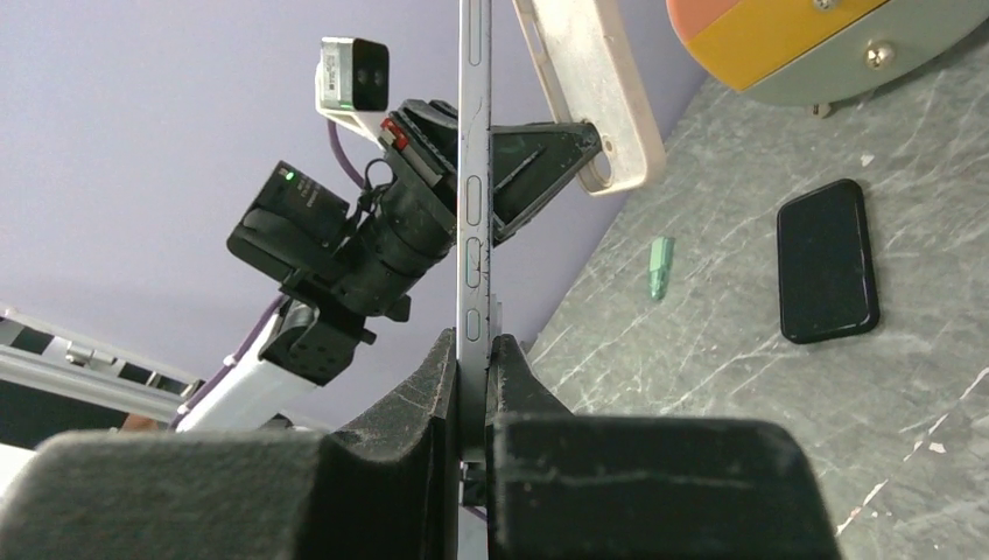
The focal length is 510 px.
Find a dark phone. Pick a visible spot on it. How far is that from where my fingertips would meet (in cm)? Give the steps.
Where the fingertips would meet: pixel (484, 341), depth ≈ 14.9 cm
Dark phone: pixel (829, 298), depth ≈ 42.2 cm
Ahead = object depth − fingertip depth = 42.2 − 14.9 = 27.3 cm
Right of the fingertips ≈ 28.0 cm
Down from the fingertips ≈ -0.2 cm
Distance = √(ahead² + right² + down²) = √(27.3² + 28.0² + (-0.2)²) = 39.1 cm
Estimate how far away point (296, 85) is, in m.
0.660
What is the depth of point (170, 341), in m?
0.766
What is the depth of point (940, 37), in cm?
40.6
